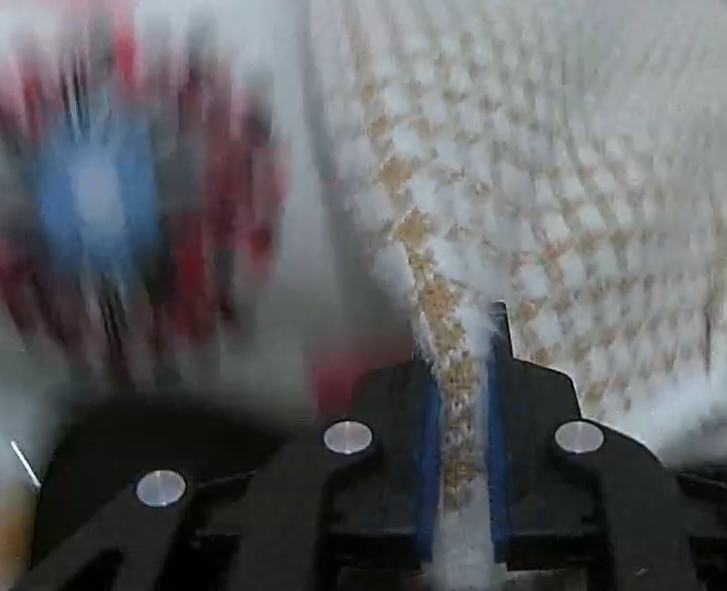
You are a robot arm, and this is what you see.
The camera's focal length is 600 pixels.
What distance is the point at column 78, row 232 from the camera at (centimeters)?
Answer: 17.3 centimeters
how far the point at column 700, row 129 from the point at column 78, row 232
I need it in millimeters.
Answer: 230 millimeters
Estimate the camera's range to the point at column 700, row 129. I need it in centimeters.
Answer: 20.6 centimeters
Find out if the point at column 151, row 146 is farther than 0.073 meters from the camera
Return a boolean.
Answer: true
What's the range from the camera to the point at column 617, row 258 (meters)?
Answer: 0.172 meters
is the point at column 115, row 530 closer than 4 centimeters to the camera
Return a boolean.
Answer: false
